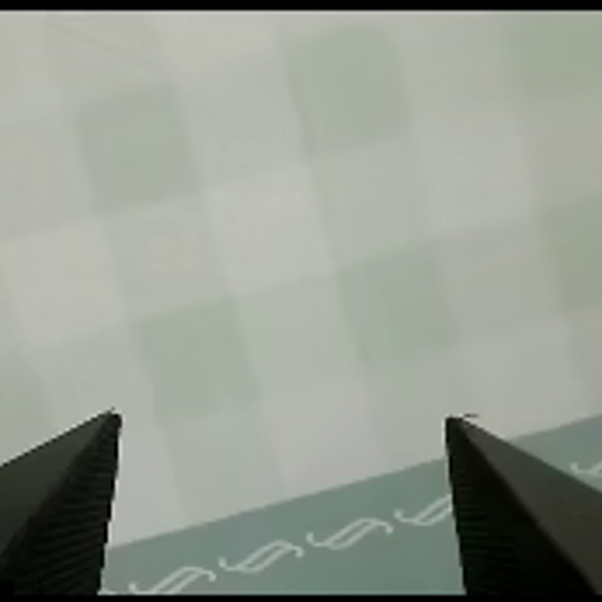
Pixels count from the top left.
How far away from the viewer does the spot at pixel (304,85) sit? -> Approx. 12 inches
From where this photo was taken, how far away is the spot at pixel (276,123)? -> Approx. 12 inches
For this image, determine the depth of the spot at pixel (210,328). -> Approx. 12 inches
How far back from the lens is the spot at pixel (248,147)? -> Approx. 12 inches
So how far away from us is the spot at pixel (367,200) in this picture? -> Approx. 12 inches
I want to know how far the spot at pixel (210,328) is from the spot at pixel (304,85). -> Approx. 4 inches
